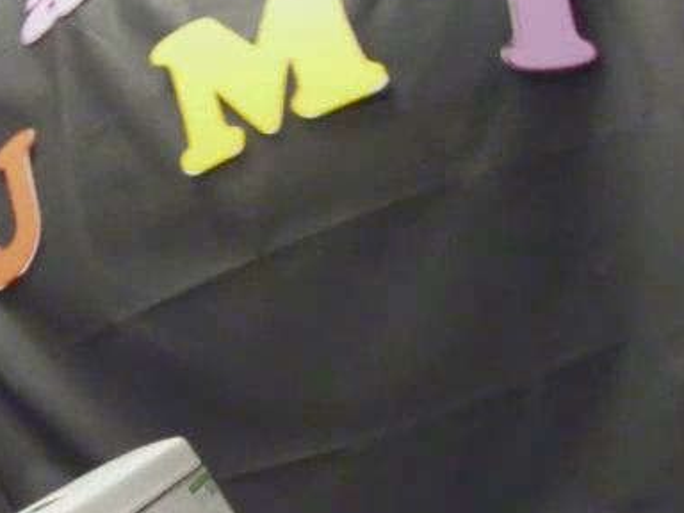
Q: What's the distance to pixel (586, 330) from the camera position? Answer in centimeters.
A: 92.3
Q: Compute the depth of pixel (488, 182) in camera coordinates. Answer in centimeters.
A: 95.3
Q: How far do you reckon pixel (558, 350) is from pixel (164, 168)? Answer in centimeters.
A: 84.6
